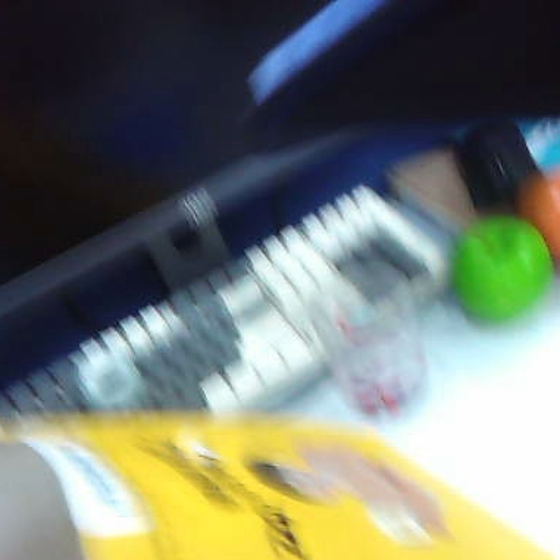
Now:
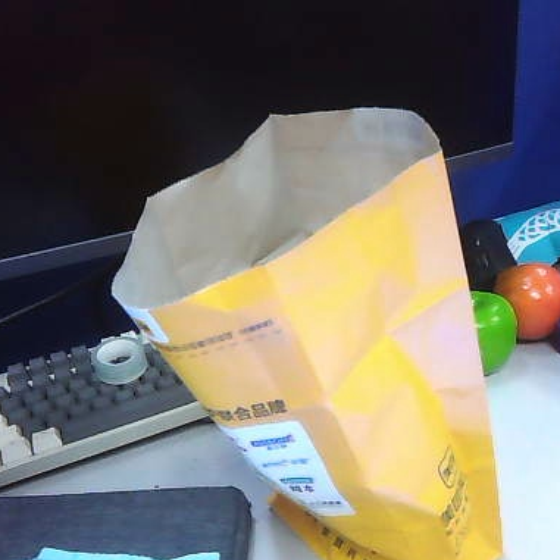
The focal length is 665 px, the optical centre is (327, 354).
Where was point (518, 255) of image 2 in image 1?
[539, 155]
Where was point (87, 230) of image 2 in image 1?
[34, 265]
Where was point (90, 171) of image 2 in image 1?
[16, 199]
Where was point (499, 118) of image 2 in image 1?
out of view
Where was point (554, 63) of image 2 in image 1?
out of view
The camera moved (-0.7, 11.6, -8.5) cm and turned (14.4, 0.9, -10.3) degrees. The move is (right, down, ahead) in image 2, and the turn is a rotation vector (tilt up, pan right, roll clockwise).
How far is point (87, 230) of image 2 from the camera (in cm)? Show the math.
In image 1: (34, 265)
Lens distortion: small
Corrected for the turn = (34, 265) rotated by (-14.4, -0.9, 10.3) degrees = (31, 380)
Shift in y = 380 - 230 = 150 px
Pixels from centre = 380 - 354 = 26 px
Depth = (focal length * move down - pixels from centre * move ahead) / shift = (665 * 11.6 - 26 * (-8.5)) / 150 = (7714 - (-221)) / 150 = 7935 / 150 = 52.9 cm
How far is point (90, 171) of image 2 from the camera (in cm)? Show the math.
In image 1: (16, 199)
Lens distortion: small
Corrected for the turn = (16, 199) rotated by (-14.4, -0.9, 10.3) degrees = (32, 315)
Shift in y = 315 - 171 = 144 px
Pixels from centre = 315 - 354 = -39 px
Depth = (focal length * move down - pixels from centre * move ahead) / shift = (665 * 11.6 - (-39) * (-8.5)) / 144 = (7714 - 331.5) / 144 = 7382.5 / 144 = 51.3 cm
